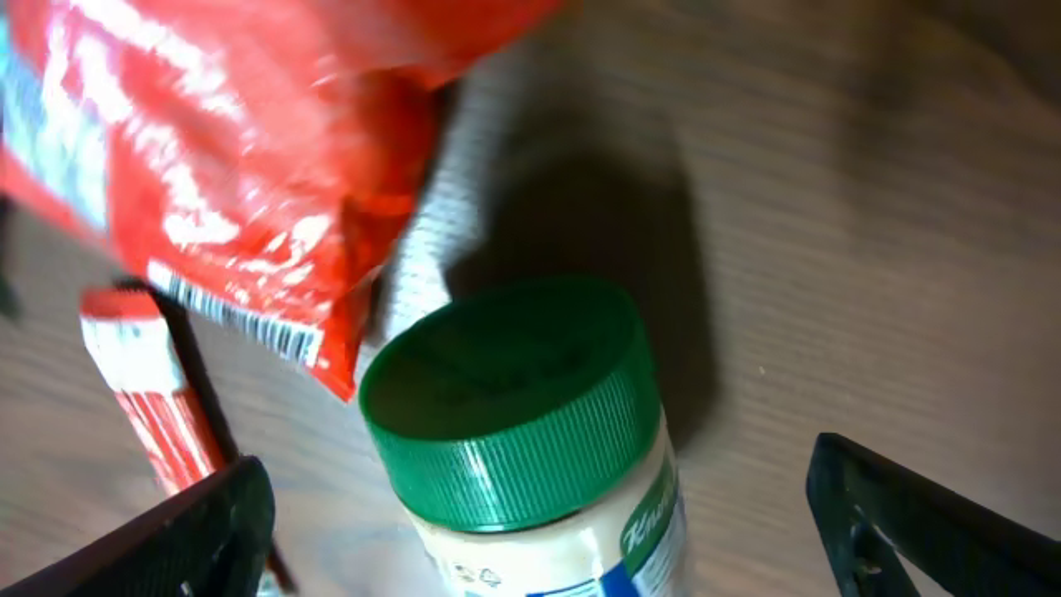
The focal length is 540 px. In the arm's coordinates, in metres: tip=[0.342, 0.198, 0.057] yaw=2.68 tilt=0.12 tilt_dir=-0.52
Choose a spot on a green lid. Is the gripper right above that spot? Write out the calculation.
Green lid: pixel (506, 403)
Spot straight below the gripper: (527, 477)
Offset right in the picture ~ -0.004 m
Offset up in the picture ~ 0.009 m
Picture right, in the arm's axes = (cos(yaw), sin(yaw)) = (cos(2.68), sin(2.68)) = (-0.895, 0.445)
Picture up, in the arm's axes = (-sin(yaw), cos(yaw)) = (-0.445, -0.895)
Move = offset right * picture right + offset up * picture up = -0.004 * (-0.895, 0.445) + 0.009 * (-0.445, -0.895) = (0.000, -0.010) m
Goal = tip + move = (0.342, 0.198) + (0.000, -0.010) = (0.342, 0.188) m
Length of the move = sqrt(0.000**2 + (-0.010)**2) = 0.010 m
Lined up (within 0.02 m)? 0.010 < 0.02, so yes
